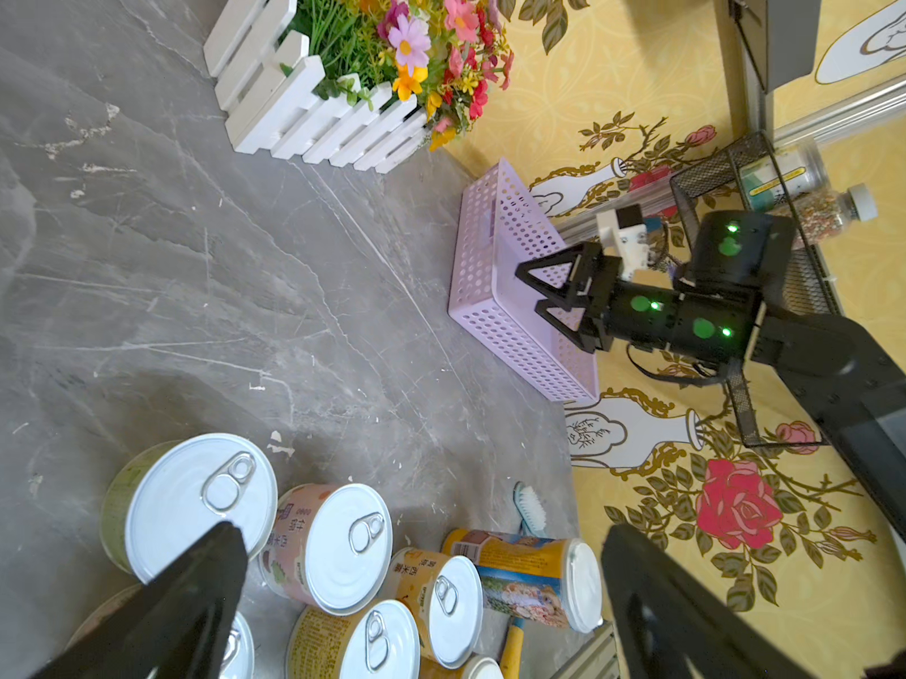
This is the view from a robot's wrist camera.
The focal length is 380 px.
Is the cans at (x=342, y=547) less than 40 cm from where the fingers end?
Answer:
yes
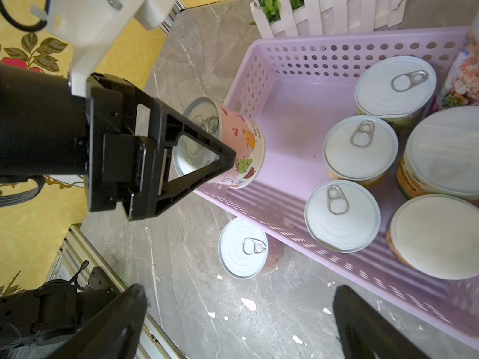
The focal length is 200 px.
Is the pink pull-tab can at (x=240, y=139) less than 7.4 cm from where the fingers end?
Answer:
no
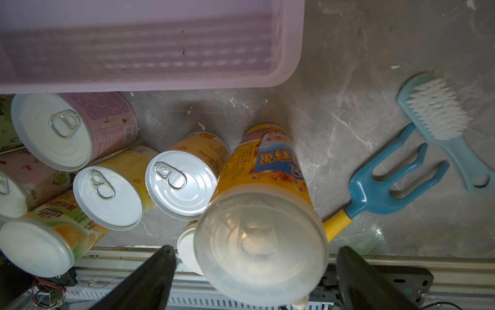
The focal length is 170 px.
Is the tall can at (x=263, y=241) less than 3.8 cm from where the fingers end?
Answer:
yes
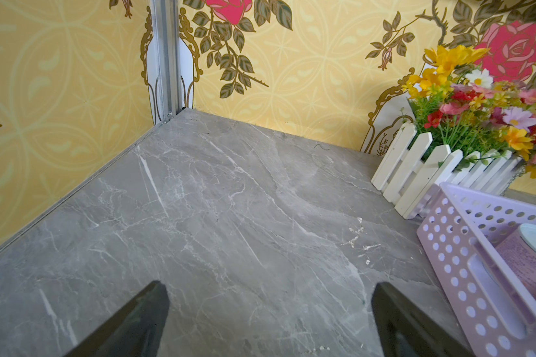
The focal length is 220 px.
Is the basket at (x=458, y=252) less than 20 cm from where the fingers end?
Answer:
no
